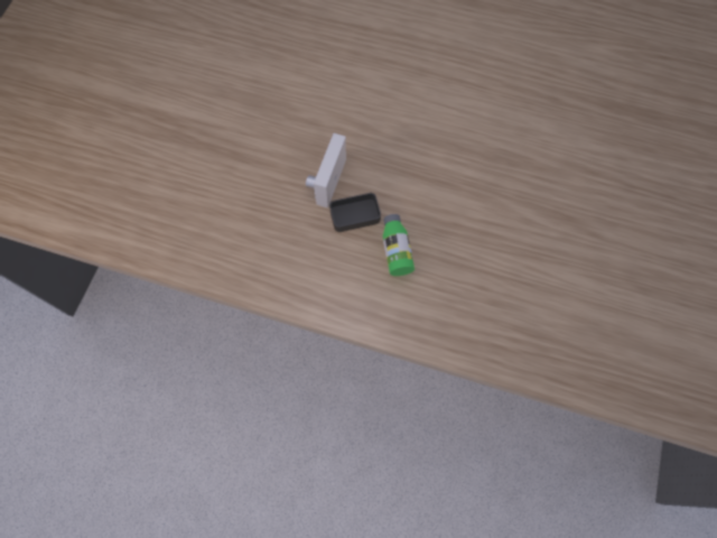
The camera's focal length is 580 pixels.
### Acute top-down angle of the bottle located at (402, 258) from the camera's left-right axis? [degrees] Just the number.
81

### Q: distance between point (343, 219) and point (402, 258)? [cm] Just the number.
14.5

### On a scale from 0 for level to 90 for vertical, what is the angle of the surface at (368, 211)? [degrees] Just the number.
0

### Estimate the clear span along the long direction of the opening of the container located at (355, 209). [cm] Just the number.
8.3

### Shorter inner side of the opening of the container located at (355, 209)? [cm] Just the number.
5.0

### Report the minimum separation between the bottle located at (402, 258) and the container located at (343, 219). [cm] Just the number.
0.7

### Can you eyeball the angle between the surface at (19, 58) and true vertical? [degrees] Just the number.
90

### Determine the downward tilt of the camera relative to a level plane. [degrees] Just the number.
69

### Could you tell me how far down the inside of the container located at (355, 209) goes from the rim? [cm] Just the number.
2.2

